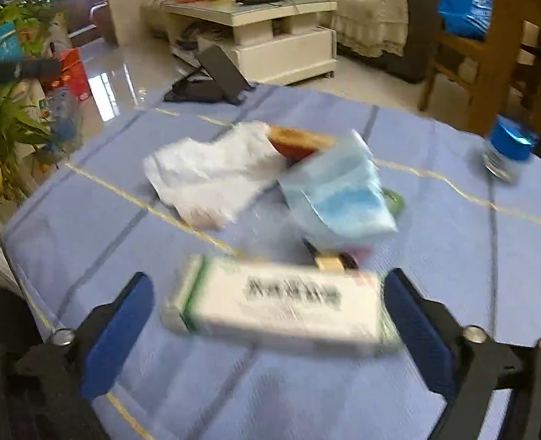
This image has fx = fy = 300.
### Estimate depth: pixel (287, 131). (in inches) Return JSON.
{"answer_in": 10.7}

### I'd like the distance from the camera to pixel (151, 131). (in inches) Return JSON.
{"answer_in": 15.0}

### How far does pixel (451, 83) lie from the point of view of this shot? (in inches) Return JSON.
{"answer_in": 55.1}

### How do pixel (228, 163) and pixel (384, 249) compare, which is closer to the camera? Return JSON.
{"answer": "pixel (384, 249)"}

